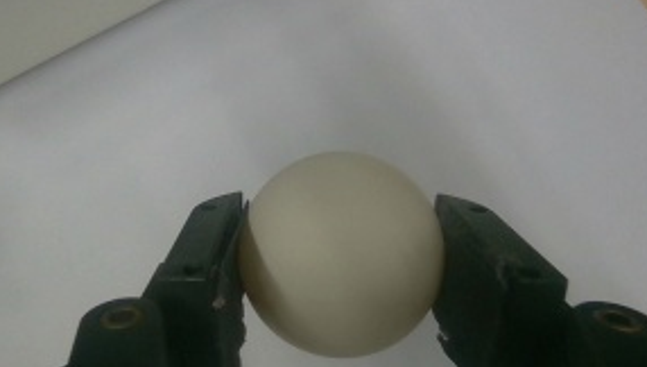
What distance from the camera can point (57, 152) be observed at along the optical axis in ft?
0.793

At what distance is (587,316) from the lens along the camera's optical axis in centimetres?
7.1

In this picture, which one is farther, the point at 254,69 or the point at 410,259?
the point at 254,69

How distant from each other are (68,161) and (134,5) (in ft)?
0.284

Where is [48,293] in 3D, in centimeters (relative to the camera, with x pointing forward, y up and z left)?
(22.6, -5.3, 13.3)

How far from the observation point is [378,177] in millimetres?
97

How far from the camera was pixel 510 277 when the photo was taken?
75 millimetres

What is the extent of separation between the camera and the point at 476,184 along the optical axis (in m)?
0.266

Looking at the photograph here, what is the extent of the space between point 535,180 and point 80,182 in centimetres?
23.7

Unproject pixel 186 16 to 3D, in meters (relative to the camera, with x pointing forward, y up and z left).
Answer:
(0.267, 0.090, 0.075)

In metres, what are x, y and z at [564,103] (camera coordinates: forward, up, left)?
(0.283, 0.044, -0.132)

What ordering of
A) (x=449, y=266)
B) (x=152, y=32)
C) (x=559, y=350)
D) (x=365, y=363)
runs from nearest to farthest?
(x=559, y=350)
(x=449, y=266)
(x=365, y=363)
(x=152, y=32)

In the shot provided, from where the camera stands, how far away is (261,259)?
9.1 cm

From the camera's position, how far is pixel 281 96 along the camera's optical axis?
0.263m

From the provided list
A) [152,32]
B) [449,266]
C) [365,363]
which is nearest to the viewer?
[449,266]

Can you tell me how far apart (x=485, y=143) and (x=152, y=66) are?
0.598ft

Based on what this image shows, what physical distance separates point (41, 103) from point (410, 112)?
0.636 ft

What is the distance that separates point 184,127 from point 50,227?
8.3cm

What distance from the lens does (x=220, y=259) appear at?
3.26 inches

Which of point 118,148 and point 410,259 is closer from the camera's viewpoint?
point 410,259

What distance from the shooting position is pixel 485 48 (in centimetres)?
28.5

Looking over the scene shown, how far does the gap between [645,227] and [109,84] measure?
29.4 centimetres
